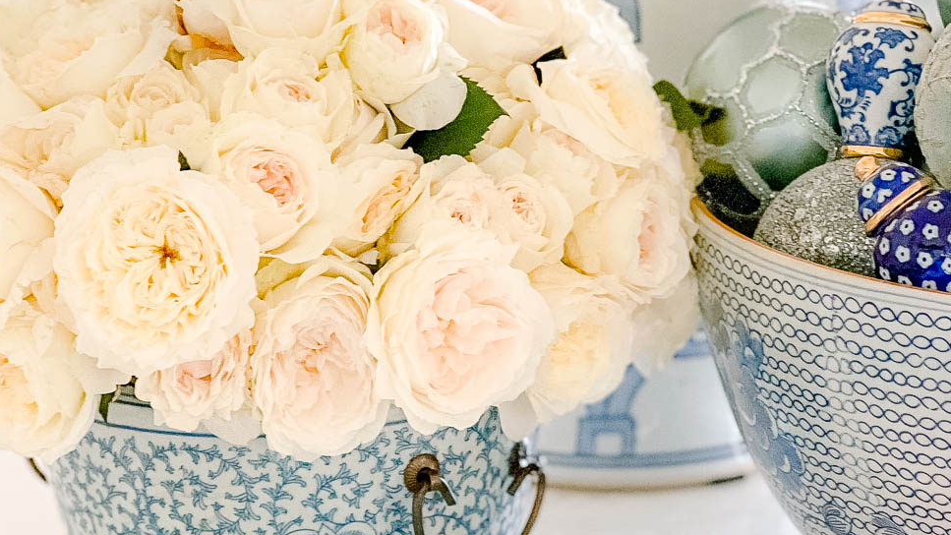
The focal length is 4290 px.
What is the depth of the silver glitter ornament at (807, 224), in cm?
152.9
